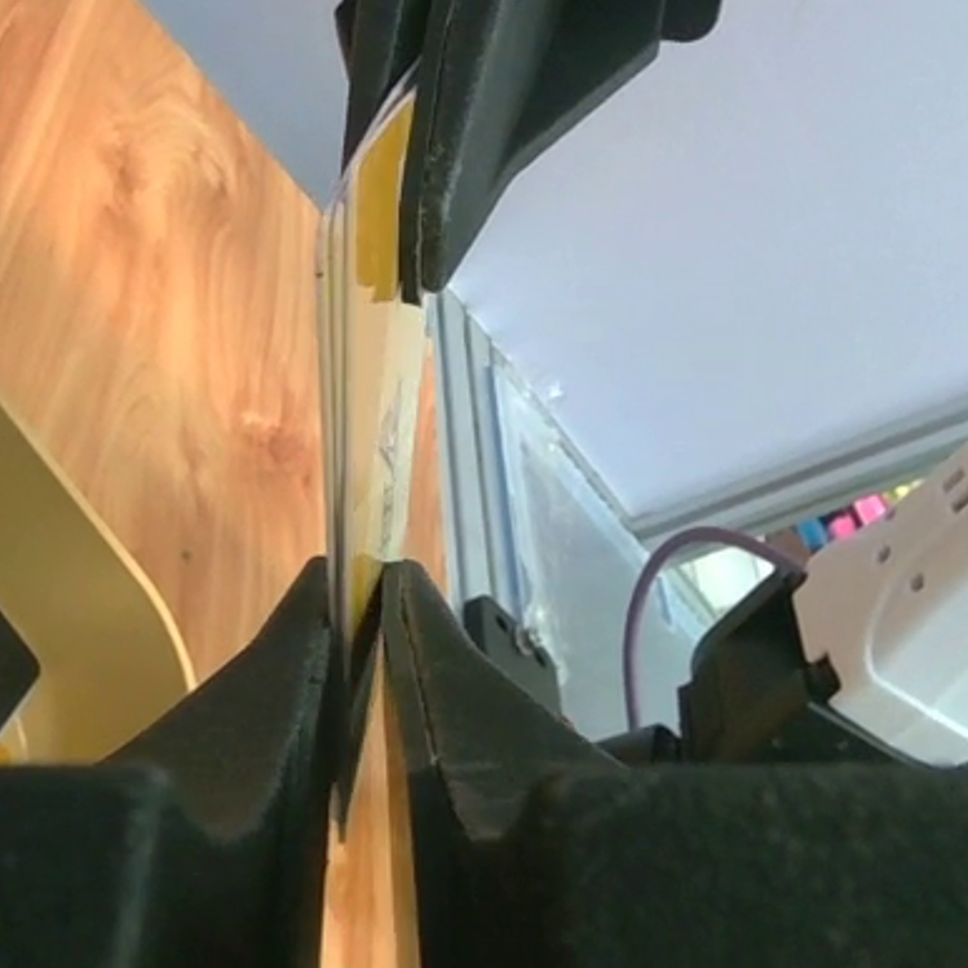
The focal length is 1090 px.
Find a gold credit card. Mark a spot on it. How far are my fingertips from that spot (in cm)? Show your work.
Where the fingertips would meet: at (367, 567), depth ≈ 14.9 cm
Gold credit card: at (372, 327), depth ≈ 12.3 cm
Forward = object depth − fingertip depth = 12.3 − 14.9 = -2.6 cm
Right of the fingertips ≈ 0.1 cm
Down from the fingertips ≈ -3.0 cm
Straight-line distance = √(forward² + right² + down²) = √((-2.6)² + 0.1² + (-3.0)²) = 4.0 cm
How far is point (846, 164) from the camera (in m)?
0.559
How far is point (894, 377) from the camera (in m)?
0.668
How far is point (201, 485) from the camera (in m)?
0.326
